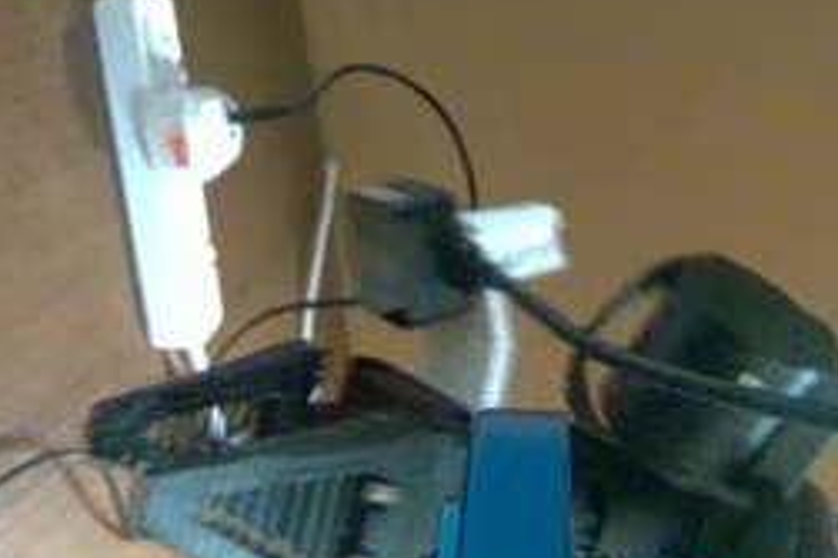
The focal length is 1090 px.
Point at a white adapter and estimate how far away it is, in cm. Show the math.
Location: (175, 131)
Edges: (122, 177), (234, 158)
Size in pixels = sqrt((234 - 122)**2 + (177 - 158)**2) = 114 px
True size ~ 6.3 cm
Distance from the camera = focal length * true size / size in pixels = 1090 * 6.3 / 114 = 60.2 cm
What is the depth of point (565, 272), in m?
1.01
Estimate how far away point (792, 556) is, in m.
0.39
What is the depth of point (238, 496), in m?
0.29
